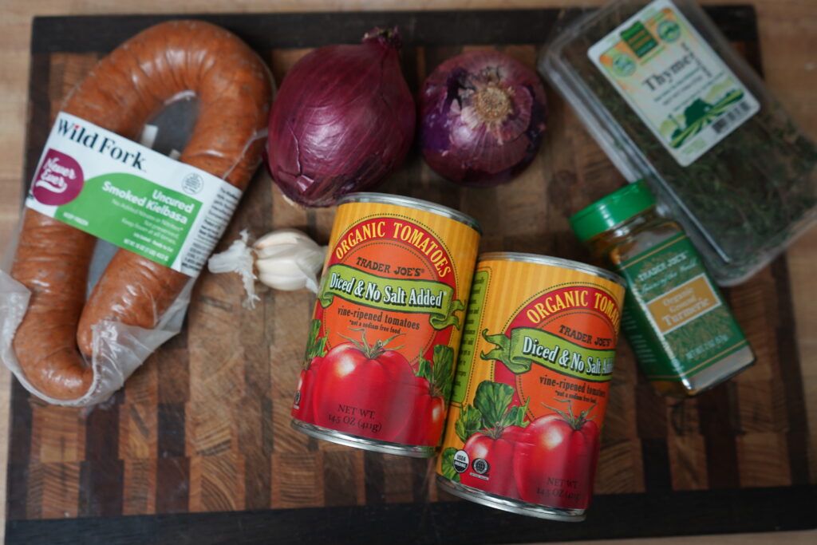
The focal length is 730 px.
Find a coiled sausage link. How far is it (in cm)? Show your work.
Location: (126, 116)
Endpoints: (34, 384), (217, 28)
Size in pixels = √((217 - 34)² + (384 - 28)²) = 400 px
Real size ≈ 20.5 cm
Distance from the camera = focal length × real size / size in pixels = 730 × 20.5 / 400 = 37.4 cm
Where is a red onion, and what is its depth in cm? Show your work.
Location: (341, 120)
Endpoints: (292, 199), (396, 29)
Size in pixels = √((396 - 292)² + (199 - 29)²) = 199 px
Real size ≈ 9.6 cm
Distance from the camera = focal length × real size / size in pixels = 730 × 9.6 / 199 = 35.2 cm
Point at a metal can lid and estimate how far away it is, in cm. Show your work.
Location: (411, 205)
Endpoints: (342, 197), (478, 222)
Size in pixels = √((478 - 342)² + (222 - 197)²) = 138 px
Real size ≈ 6.0 cm
Distance from the camera = focal length × real size / size in pixels = 730 × 6.0 / 138 = 31.7 cm
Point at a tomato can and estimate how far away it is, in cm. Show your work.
Location: (533, 385)
Endpoints: (511, 510), (552, 258)
Size in pixels = √((552 - 511)² + (510 - 258)²) = 255 px
Real size ≈ 11.3 cm
Distance from the camera = focal length × real size / size in pixels = 730 × 11.3 / 255 = 32.3 cm
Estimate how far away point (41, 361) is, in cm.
35.7
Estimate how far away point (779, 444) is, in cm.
40.5
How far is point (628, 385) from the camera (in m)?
0.40
